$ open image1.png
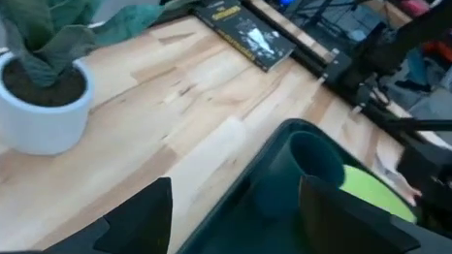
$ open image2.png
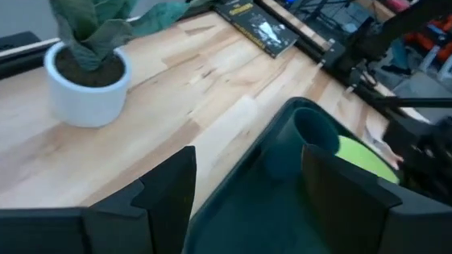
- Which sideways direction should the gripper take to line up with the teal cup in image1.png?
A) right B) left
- A
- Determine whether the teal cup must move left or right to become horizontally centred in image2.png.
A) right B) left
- B
